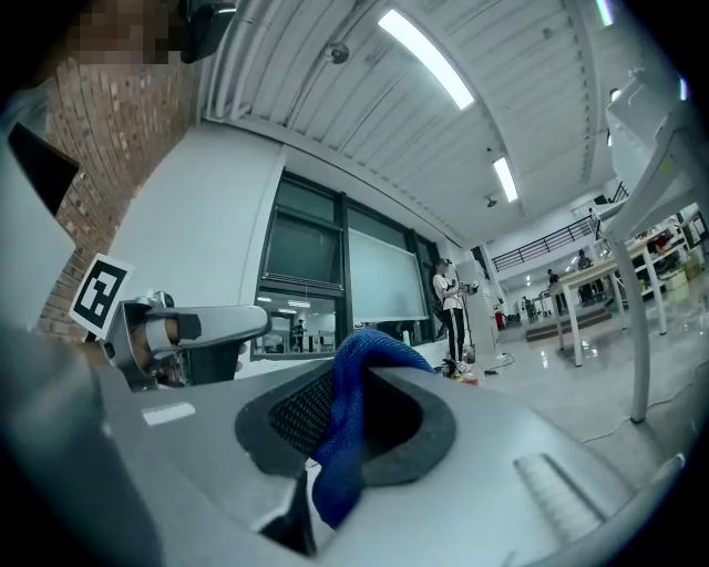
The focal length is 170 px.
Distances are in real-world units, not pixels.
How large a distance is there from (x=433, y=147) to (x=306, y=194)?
1.90m

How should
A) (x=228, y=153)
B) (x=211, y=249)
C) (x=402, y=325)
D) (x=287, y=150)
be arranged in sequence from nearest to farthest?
(x=211, y=249) → (x=228, y=153) → (x=287, y=150) → (x=402, y=325)

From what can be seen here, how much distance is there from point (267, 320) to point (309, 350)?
1.48 meters

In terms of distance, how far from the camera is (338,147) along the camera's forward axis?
1.89 metres

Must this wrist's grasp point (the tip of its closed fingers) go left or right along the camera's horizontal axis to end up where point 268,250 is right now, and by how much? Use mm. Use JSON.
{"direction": "left", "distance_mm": 744}

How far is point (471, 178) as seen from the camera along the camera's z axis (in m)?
2.25

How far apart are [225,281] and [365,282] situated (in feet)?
5.04

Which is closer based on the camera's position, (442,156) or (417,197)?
(442,156)

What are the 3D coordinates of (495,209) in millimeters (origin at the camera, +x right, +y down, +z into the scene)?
(3173, -1500, 2859)

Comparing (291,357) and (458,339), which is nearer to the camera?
(291,357)

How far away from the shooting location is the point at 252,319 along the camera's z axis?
5.32 inches

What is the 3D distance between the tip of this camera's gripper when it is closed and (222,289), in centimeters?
115.8

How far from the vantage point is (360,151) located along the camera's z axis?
1.95 m

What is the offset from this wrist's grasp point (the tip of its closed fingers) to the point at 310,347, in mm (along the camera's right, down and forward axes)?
(-371, 592, 1365)

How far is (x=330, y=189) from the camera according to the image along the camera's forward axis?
7.450 feet

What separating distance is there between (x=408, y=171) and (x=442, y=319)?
221.1 centimetres

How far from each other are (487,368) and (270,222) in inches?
114.75

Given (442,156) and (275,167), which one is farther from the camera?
(442,156)

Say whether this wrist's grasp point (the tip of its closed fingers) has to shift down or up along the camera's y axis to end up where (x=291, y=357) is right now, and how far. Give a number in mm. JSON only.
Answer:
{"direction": "down", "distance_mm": 594}

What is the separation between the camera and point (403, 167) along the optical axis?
219.9 cm

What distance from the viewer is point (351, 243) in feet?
7.22

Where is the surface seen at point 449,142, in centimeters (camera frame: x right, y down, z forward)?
(134.0, -186.2, 172.6)

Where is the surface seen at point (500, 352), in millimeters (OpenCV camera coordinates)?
(2413, 1214, 2055)

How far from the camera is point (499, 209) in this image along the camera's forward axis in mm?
2849

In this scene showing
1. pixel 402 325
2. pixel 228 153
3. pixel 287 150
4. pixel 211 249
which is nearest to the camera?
pixel 211 249

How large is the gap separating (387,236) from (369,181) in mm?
990

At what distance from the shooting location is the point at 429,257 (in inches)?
141.32
